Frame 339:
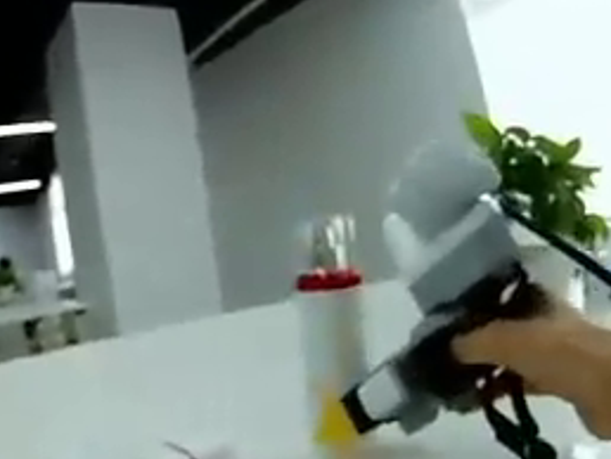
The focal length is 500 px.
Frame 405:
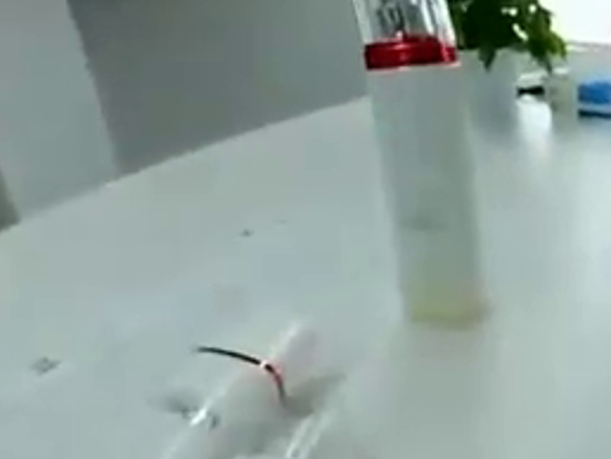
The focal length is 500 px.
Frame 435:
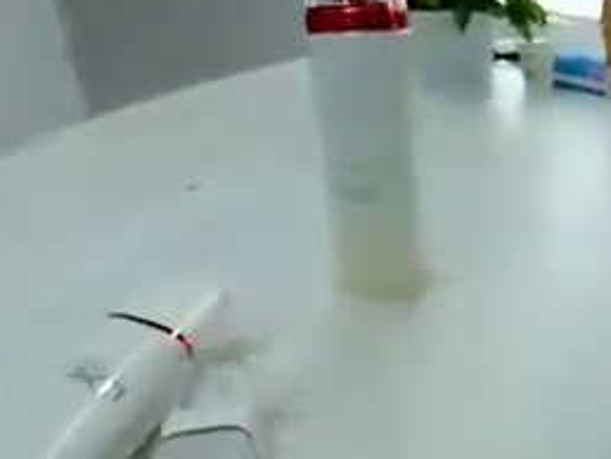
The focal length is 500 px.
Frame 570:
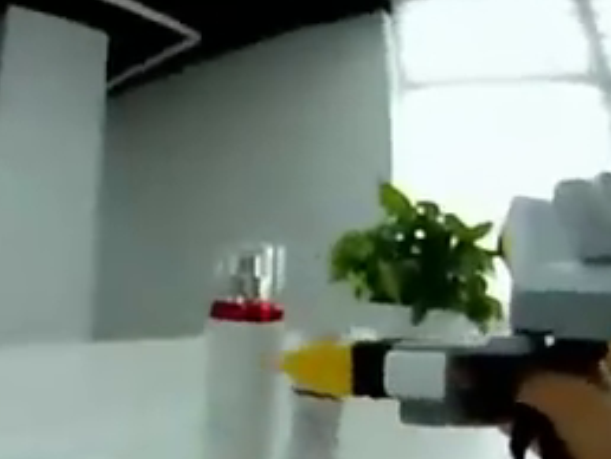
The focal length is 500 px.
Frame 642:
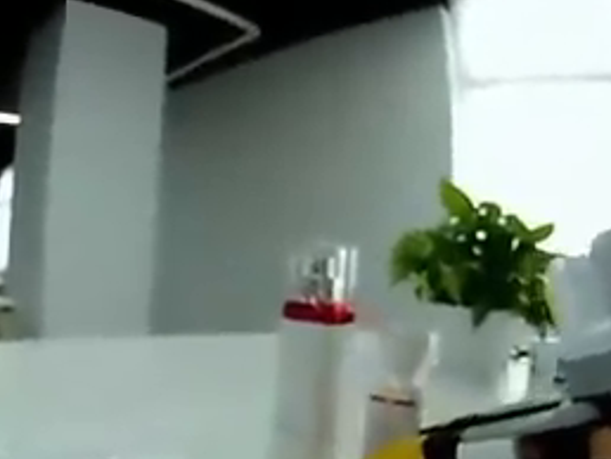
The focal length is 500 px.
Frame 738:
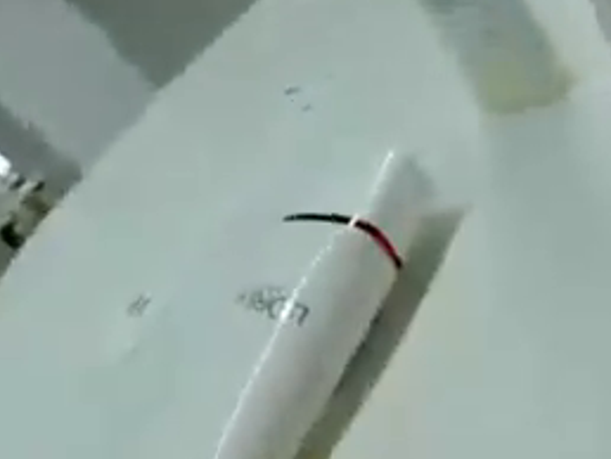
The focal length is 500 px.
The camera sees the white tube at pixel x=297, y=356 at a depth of 0.4 feet.
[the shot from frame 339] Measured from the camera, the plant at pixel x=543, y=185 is 2.9 feet away.
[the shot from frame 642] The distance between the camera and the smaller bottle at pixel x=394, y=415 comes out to 0.9 feet.
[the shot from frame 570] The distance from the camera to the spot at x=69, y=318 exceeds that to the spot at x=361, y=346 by 7.7 feet.
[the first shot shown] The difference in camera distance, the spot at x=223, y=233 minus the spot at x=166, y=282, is 4.4 feet.
